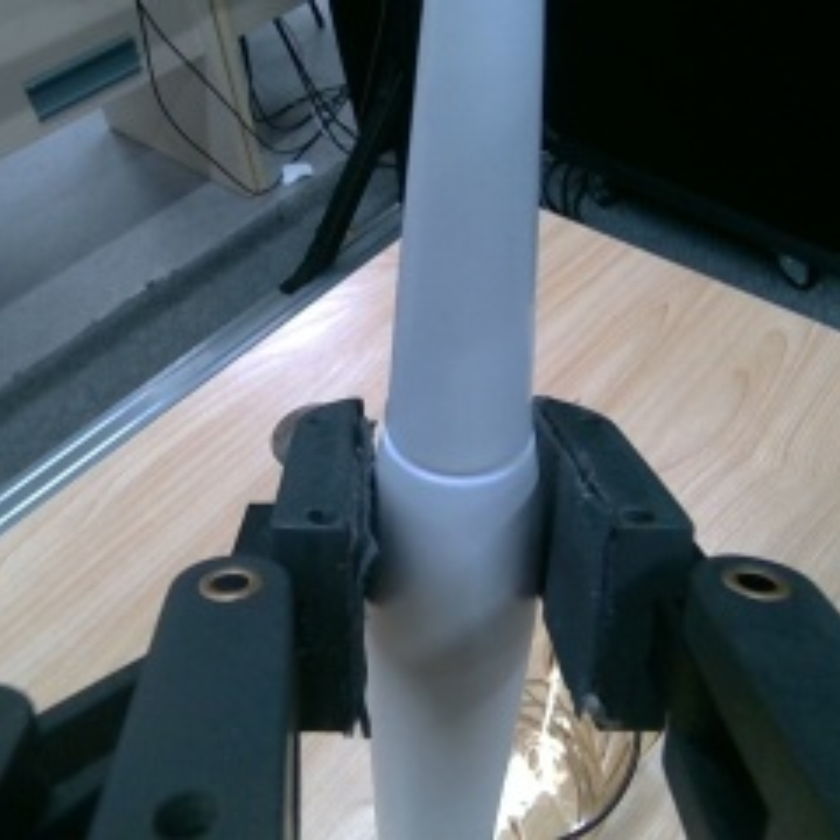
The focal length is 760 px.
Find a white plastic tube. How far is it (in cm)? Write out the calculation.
Position in the image: (456, 460)
Edges: (385, 417), (531, 421)
Span in pixels = sqrt((531 - 385)**2 + (421 - 417)**2) = 146 px
Real span ~ 1.7 cm
Depth = focal length * real span / span in pixels = 760 * 1.7 / 146 = 8.8 cm
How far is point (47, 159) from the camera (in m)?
1.874
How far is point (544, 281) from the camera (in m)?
0.494
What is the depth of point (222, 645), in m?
0.062
